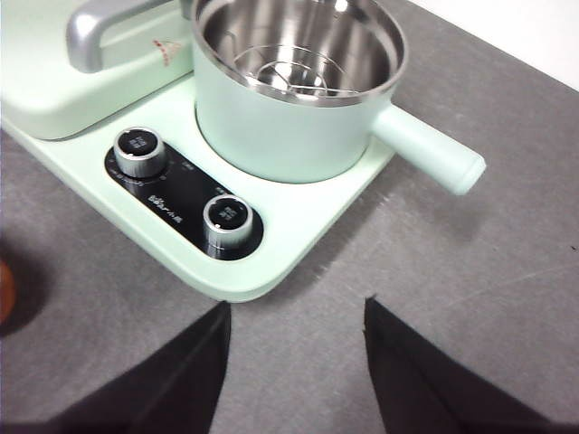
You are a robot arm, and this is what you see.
Is the bare steel rack at x=288, y=73 still farther away than 10 centimeters along the line the tool tip is pointing? Answer in JSON. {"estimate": true}
What move in the plane normal to the approach direction makes the tool tip face the bare steel rack at x=288, y=73 head-on, in centimeters? Answer in JSON. Count right and up as positive. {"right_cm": -0.8, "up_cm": 5.9}
